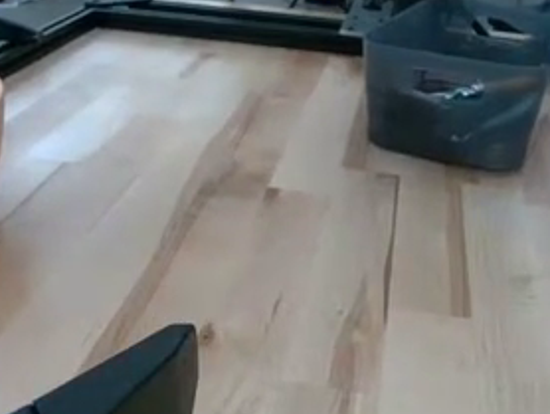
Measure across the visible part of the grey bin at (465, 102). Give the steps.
Actual span ~ 13.0 cm
Edges: (364, 65), (543, 96)
Apparent span = sqrt((543 - 364)**2 + (96 - 65)**2) = 182 px
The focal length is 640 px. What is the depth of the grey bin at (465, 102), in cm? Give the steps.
Distance = focal length * actual span / apparent span = 640 * 13.0 / 182 = 45.7 cm
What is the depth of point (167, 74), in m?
0.614
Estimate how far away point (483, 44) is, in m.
0.618
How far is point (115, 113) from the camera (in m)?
0.521
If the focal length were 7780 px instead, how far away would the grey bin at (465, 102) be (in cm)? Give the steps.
Distance = focal length * actual span / apparent span = 7780 * 13.0 / 182 = 555.7 cm
